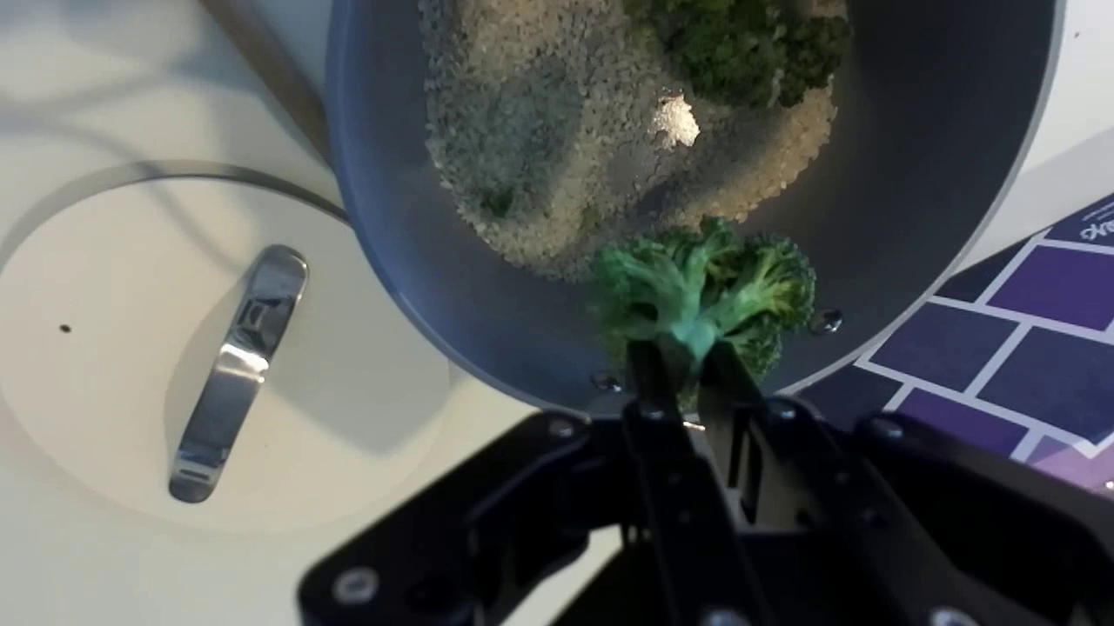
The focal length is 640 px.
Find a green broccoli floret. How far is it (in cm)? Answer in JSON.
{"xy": [696, 295], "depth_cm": 17.1}
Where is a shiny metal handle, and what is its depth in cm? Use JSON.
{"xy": [234, 383], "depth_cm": 29.5}
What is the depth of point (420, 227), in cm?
22.5
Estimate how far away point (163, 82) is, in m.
0.257
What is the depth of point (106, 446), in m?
0.318
